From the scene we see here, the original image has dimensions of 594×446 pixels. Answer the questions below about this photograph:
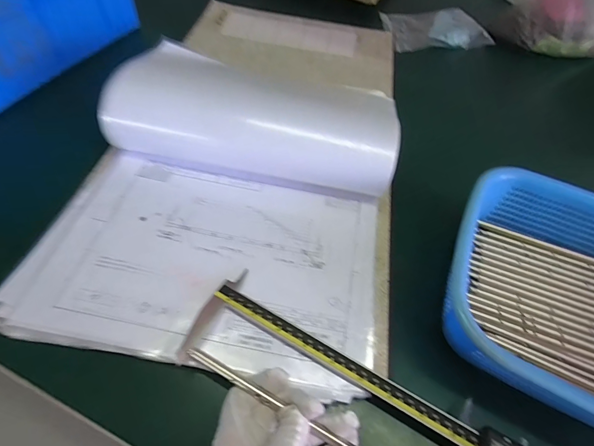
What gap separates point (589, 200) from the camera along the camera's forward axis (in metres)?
0.313

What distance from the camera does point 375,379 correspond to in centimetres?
26.0

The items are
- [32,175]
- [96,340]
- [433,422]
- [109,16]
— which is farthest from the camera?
[109,16]

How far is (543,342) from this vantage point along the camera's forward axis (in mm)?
284

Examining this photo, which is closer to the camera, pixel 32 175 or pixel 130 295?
pixel 130 295

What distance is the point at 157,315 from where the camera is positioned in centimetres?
28.7

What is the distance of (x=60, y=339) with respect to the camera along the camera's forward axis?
0.885ft

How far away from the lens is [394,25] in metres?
0.596

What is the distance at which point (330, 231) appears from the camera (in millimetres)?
345

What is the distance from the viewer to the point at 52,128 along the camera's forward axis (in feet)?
1.482

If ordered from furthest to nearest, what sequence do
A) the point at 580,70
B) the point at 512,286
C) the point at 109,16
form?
the point at 580,70, the point at 109,16, the point at 512,286

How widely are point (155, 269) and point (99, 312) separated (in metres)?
0.055

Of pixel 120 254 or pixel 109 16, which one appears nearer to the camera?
pixel 120 254

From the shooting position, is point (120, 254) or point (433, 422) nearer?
point (433, 422)

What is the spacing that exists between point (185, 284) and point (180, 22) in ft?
2.201

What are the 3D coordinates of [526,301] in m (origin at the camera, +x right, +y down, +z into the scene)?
(0.221, 0.076, 0.307)

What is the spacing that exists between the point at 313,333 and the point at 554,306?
23.5cm

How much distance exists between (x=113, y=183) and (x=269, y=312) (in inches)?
8.86

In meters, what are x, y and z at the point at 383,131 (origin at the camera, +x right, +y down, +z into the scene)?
(0.090, -0.095, 0.338)

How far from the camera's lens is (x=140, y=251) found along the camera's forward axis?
0.320 m

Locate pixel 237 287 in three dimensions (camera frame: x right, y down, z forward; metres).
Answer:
(-0.054, 0.059, 0.300)

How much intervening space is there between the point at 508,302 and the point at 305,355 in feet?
0.659

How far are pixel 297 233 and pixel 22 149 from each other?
0.380 m
